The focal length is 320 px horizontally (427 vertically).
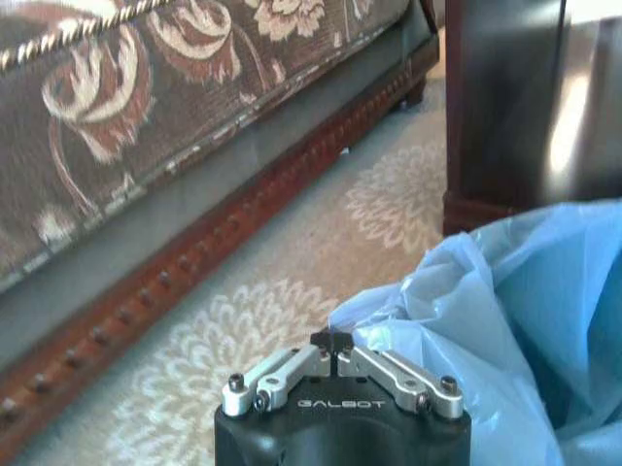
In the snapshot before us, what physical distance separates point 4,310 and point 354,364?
1.674ft

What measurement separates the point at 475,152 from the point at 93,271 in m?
0.661

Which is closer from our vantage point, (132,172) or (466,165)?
(132,172)

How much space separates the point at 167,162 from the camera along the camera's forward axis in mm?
475

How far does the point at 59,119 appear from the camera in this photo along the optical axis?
0.382 meters

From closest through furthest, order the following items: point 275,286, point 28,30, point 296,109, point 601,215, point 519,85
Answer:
point 601,215
point 28,30
point 519,85
point 275,286
point 296,109

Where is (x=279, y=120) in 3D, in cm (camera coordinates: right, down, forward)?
(-8.3, -19.8, 72.3)

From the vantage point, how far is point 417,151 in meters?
0.957

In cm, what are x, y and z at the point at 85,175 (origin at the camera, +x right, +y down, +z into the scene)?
(-29.5, -5.9, 40.1)

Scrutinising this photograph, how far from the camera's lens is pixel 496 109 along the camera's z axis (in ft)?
1.727

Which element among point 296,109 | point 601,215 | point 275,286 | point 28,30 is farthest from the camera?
point 296,109

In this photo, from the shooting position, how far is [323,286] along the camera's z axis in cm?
64.8

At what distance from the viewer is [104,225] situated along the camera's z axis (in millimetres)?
492

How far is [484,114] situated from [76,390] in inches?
29.21

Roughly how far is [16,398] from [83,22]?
389mm

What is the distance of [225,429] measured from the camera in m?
0.118

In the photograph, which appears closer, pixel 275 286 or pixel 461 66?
pixel 461 66

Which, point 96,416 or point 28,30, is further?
point 96,416

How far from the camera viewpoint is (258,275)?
72.3cm

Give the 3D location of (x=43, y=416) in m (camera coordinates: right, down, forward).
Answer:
(-0.396, 0.196, 0.456)

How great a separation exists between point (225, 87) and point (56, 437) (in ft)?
1.730

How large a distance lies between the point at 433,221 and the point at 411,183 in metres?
0.160

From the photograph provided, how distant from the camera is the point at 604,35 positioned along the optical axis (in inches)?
16.59
